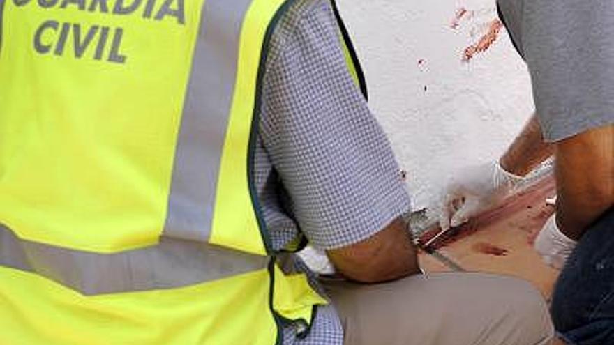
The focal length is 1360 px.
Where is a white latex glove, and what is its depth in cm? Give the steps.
Pixel: (473, 193)
Endpoints: (433, 217), (508, 172)
Size in the image = sqrt((508 - 433)**2 + (217 - 172)**2) = 87 px
Real size ~ 15.0 cm
Distance from the camera = focal length * real size / size in the image = 1360 * 15.0 / 87 = 234.5 cm
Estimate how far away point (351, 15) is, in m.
2.166
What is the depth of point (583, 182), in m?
1.878
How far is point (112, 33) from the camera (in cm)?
155.2
